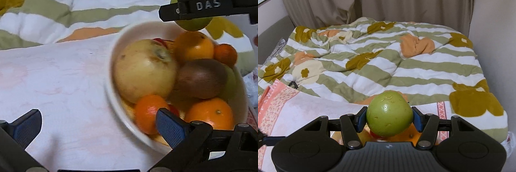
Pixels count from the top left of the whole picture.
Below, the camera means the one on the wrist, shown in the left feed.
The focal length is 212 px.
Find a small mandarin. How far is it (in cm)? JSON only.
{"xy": [226, 54], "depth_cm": 24.8}
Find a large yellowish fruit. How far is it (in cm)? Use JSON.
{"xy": [145, 70], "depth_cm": 20.1}
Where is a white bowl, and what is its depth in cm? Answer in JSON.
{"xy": [119, 93], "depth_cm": 22.9}
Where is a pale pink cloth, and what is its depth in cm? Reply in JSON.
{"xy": [14, 82], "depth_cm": 24.0}
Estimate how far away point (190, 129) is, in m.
0.105
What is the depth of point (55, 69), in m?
0.260
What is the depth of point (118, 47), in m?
0.256
